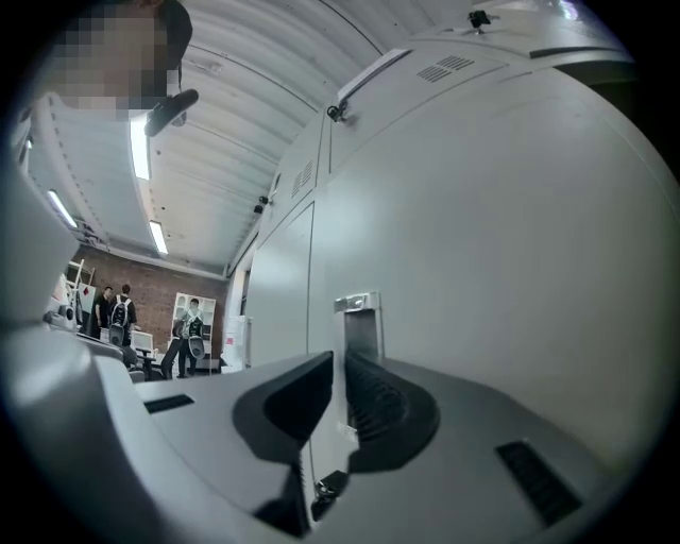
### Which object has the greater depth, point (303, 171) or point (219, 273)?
Point (219, 273).

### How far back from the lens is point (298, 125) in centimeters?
120.6 centimeters.

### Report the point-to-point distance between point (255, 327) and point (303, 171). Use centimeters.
32.4 centimeters.

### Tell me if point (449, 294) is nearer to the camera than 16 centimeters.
Yes.

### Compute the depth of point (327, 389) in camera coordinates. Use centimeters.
9.7 centimeters.

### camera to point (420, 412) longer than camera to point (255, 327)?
No.

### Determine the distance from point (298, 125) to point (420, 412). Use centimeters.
193.4 centimeters.

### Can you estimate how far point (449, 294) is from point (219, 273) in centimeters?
497.7 centimeters.

